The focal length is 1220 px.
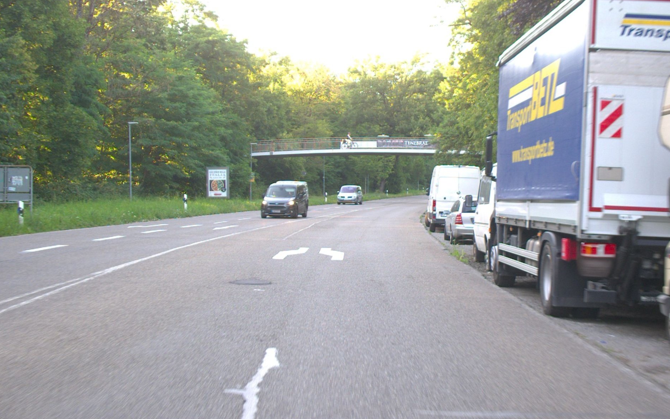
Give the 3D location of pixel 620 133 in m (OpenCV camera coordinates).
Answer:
(3.12, -0.83, 13.28)

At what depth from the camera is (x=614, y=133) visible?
1325cm

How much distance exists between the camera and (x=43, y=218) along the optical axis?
3825 centimetres

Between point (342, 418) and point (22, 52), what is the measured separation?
161ft

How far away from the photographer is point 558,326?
45.4 feet

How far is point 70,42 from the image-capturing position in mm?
60606

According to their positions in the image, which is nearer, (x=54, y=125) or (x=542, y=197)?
(x=542, y=197)

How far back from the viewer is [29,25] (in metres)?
57.6

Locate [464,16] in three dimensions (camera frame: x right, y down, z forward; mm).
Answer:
(8394, -12425, 78926)

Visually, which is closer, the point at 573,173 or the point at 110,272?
the point at 573,173

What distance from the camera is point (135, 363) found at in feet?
34.1

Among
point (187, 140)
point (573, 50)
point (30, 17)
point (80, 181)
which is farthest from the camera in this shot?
point (187, 140)

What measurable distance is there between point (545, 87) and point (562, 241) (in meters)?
2.61

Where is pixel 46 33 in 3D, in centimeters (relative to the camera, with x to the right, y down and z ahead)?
(-1370, -827, 5769)

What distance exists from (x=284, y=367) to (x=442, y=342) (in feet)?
8.13

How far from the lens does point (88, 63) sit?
61.7m

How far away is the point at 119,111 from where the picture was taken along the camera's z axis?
73621 mm

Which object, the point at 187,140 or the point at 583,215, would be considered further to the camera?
the point at 187,140

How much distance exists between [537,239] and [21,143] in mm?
37229

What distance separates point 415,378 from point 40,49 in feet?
169

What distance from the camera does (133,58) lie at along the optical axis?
260 feet

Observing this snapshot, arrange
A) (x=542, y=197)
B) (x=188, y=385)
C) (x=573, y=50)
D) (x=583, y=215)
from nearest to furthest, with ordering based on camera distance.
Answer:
(x=188, y=385), (x=583, y=215), (x=573, y=50), (x=542, y=197)

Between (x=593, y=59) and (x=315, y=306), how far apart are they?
473 cm
